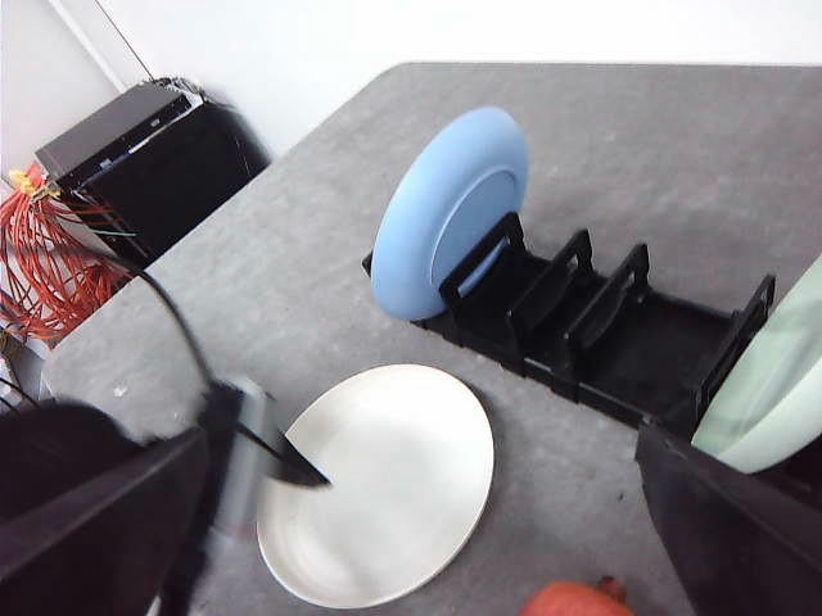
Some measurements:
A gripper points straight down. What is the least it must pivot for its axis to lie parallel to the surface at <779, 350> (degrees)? 64
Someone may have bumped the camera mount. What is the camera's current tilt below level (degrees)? 40
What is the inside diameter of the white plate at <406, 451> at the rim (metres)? 0.188
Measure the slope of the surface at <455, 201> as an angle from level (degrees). 77
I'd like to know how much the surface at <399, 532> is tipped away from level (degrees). 4
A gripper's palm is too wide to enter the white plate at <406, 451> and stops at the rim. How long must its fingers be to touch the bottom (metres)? 0.021
